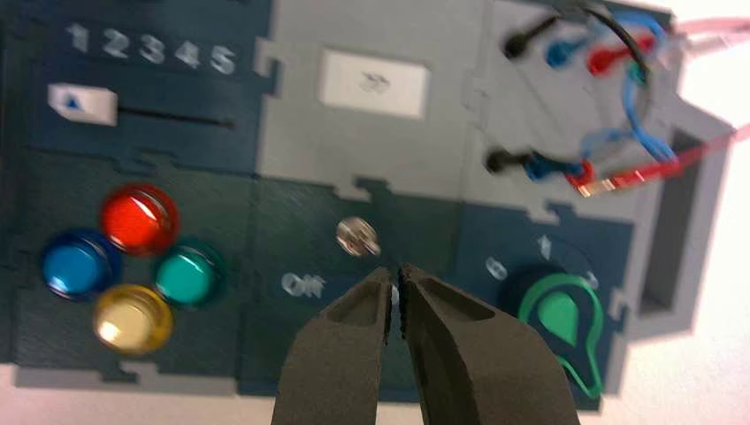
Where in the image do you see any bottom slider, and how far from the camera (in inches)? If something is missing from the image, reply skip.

skip

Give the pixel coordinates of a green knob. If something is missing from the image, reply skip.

[559, 315]

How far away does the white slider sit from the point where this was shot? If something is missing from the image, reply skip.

5.9 in

